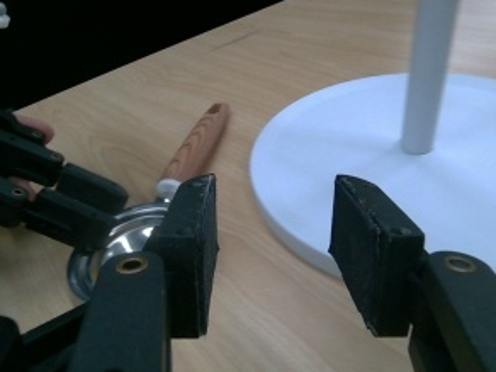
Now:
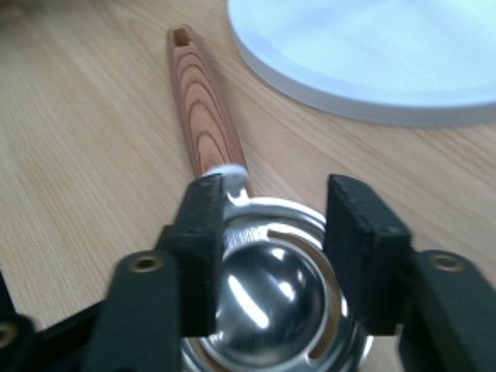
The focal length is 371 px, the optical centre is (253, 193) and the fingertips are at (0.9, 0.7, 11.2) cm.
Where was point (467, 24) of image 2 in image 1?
[484, 191]
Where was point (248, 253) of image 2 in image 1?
out of view
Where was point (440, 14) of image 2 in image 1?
[455, 180]
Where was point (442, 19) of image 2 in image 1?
[458, 186]
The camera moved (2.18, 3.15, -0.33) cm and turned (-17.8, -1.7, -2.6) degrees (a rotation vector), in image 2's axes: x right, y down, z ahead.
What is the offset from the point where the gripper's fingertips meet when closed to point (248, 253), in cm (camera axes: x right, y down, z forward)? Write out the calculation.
In image 1: out of view, so can't triangulate
Depth by eye ≈ 10.9 cm
Right of the camera = (x - centre x) · depth / focal length = (248 - 253) · 10.9 / 371 = -0.1 cm
Down from the camera = (y - centre y) · depth / focal length = (253 - 193) · 10.9 / 371 = 1.8 cm
Offset = (right, down, depth) - fingertips = (-0.1, 1.8, 10.9) - (0.9, 0.7, 11.2) = (-1.0, 1.1, -0.3) cm
Between the fingers? yes
